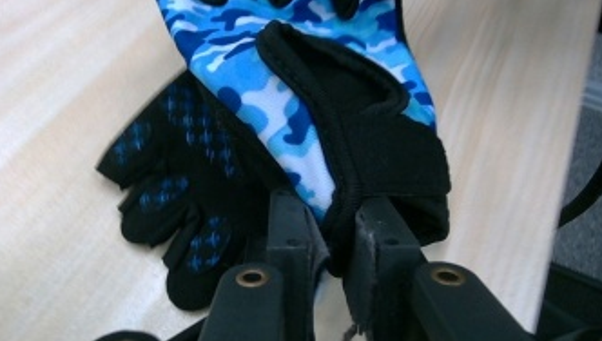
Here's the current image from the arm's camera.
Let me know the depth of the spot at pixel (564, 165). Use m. 0.159m
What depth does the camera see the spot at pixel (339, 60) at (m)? 0.105m
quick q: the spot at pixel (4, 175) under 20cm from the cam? yes
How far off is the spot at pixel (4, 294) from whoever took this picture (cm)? 12.1cm
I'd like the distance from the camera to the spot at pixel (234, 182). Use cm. 12.5cm
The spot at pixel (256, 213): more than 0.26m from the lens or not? no
